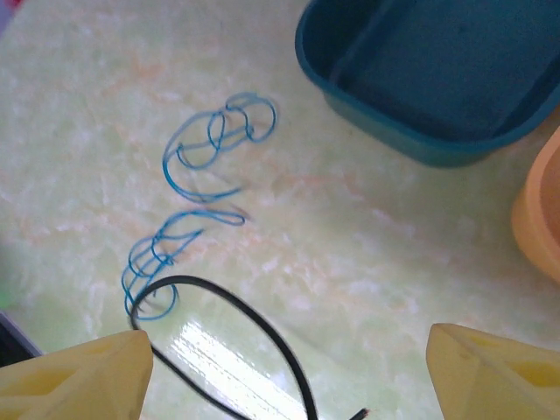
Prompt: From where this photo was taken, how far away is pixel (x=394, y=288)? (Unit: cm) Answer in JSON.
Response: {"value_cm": 24.0}

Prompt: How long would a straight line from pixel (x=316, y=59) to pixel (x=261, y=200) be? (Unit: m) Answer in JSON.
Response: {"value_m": 0.117}

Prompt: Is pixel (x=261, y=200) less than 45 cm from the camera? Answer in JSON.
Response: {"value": true}

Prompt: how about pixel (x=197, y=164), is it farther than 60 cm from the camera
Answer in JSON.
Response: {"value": false}

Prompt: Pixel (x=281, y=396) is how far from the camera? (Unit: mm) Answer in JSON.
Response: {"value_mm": 245}

